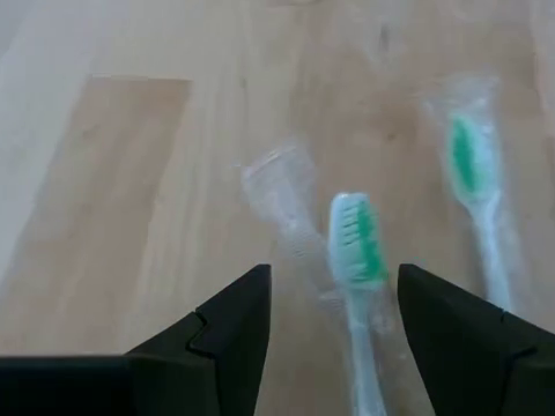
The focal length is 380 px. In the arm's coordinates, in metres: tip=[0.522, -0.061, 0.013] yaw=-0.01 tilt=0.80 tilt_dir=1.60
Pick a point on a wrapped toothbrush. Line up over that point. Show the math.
Wrapped toothbrush: at (356, 260)
Where the gripper would land: (332, 286)
Offset right in the image ≈ 0.008 m
Offset up in the image ≈ 0.007 m
Image right, in the arm's axes = (cos(yaw), sin(yaw)) = (cos(-0.01), sin(-0.01)) = (1.000, -0.010)
Image up, in the arm's axes = (-sin(yaw), cos(yaw)) = (0.010, 1.000)
Move = offset right × image right + offset up × image up = 0.008 × (1.000, -0.010) + 0.007 × (0.010, 1.000) = (0.008, 0.007) m
Target = tip + move = (0.522, -0.061) + (0.008, 0.007) = (0.530, -0.054) m
Distance to move = √(0.008² + 0.007²) = 0.011 m
Lined up to begin with (within 0.02 m)? 0.011 < 0.02, so yes
